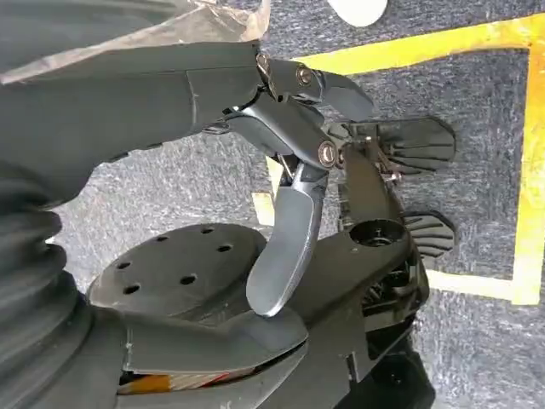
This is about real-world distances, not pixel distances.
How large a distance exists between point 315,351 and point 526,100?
0.49 m

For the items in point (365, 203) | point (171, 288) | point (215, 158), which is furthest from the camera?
point (215, 158)

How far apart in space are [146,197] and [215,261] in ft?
3.14

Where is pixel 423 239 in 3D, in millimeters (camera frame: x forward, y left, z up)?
(659, -284, -66)

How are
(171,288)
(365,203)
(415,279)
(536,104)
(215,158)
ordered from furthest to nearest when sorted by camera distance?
(215,158), (536,104), (365,203), (415,279), (171,288)

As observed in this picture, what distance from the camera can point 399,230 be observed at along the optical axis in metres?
0.31

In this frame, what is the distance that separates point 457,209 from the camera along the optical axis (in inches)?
24.02

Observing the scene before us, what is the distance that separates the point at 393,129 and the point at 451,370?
0.55 meters

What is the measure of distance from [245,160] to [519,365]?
2.336 feet

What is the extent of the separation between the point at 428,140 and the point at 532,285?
32.0 cm

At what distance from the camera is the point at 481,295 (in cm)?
65.3

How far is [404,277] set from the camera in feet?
0.92

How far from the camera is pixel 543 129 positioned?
0.49m

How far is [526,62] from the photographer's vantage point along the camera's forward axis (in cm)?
47.1

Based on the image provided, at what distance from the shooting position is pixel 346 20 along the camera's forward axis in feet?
1.88

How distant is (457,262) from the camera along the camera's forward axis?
0.65m

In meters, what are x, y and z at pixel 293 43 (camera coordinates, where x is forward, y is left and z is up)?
(0.651, -0.038, 0.288)

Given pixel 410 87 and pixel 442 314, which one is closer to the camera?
pixel 410 87

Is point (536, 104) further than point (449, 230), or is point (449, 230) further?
point (449, 230)

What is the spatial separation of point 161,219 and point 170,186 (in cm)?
14.1

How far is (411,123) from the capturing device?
1.913 feet

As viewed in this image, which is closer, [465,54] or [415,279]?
[415,279]

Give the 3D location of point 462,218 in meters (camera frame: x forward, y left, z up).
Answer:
(0.612, -0.336, -0.025)
